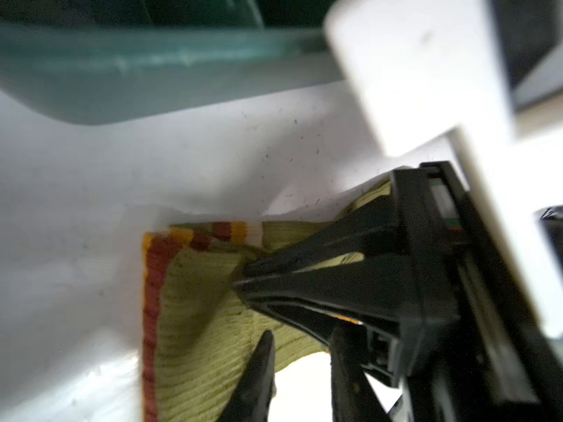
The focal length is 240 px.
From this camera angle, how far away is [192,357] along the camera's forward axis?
0.11 metres

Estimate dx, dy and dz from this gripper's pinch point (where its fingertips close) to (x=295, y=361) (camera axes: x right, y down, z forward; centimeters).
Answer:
(0.3, 4.7, 6.9)

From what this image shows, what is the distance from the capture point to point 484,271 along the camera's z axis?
70 mm

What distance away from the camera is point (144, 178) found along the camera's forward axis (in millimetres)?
110

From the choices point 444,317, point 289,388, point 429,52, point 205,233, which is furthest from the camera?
point 289,388

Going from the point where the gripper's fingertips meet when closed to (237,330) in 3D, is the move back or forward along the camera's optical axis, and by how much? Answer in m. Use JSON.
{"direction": "forward", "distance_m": 0.029}

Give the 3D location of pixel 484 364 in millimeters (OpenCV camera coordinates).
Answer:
(55, 39, 60)

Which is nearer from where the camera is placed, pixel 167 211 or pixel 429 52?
pixel 429 52

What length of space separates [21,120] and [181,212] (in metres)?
0.06

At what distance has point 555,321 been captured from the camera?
2.11 inches

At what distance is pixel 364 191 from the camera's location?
7.68 inches

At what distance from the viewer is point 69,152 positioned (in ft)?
0.31

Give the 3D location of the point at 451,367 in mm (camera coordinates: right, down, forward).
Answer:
(52, 44, 68)

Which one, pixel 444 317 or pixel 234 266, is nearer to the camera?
pixel 444 317

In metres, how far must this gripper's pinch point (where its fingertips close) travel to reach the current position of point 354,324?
0.03

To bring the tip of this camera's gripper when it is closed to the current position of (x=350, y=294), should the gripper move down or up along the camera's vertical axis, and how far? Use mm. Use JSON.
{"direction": "up", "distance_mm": 23}

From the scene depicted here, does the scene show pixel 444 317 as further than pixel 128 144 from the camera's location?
No

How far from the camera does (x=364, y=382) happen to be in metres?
0.07

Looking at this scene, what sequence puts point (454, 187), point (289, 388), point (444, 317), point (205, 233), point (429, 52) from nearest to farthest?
point (429, 52) → point (444, 317) → point (454, 187) → point (205, 233) → point (289, 388)

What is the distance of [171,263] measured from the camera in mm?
100

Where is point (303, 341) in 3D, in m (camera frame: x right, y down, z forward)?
(0.015, 0.080, 0.156)

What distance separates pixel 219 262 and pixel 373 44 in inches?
3.93

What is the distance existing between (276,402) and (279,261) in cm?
10.4

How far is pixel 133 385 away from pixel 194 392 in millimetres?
29

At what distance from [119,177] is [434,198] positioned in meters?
0.13

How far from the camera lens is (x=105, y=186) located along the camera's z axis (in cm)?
10.3

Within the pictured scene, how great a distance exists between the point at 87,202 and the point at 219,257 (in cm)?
5.5
